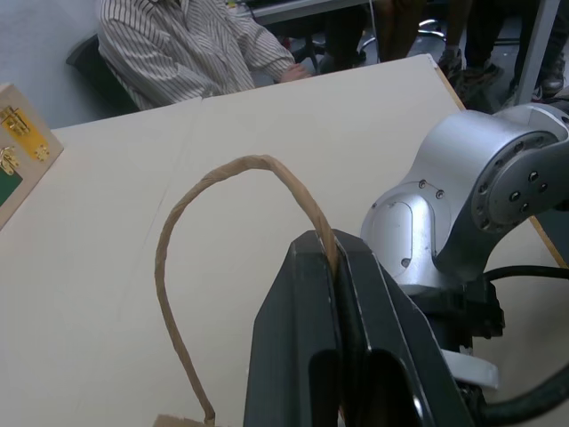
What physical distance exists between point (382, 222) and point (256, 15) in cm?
107.4

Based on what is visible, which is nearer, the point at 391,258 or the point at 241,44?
the point at 391,258

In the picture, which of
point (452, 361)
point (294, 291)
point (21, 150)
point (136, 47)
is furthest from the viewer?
point (136, 47)

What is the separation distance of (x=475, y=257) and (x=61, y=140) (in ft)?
2.747

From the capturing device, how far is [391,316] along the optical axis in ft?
0.208

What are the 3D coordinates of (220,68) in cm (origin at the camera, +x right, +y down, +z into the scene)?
(-18.5, -43.1, 101.8)

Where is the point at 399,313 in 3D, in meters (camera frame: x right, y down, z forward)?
(0.021, 0.018, 0.064)

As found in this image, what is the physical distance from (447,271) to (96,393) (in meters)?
0.310

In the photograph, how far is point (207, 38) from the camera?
97.3 cm

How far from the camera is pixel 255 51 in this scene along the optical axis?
3.402ft

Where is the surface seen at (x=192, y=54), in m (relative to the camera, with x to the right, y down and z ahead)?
(-0.253, -0.448, 0.970)

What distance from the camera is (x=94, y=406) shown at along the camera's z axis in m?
0.301

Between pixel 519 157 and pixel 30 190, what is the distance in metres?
0.723

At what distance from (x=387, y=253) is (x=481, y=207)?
0.054 m

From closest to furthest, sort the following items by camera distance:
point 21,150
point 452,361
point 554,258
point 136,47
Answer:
point 452,361, point 554,258, point 21,150, point 136,47

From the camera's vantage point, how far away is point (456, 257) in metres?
0.187

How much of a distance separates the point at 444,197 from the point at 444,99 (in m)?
0.383

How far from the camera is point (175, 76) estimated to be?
36.85 inches

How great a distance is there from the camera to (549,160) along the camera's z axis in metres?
0.182

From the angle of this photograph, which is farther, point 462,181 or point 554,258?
point 554,258

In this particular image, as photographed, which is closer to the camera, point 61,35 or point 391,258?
point 391,258

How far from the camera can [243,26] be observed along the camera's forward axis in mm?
1016

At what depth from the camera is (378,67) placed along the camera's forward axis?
1.913 ft
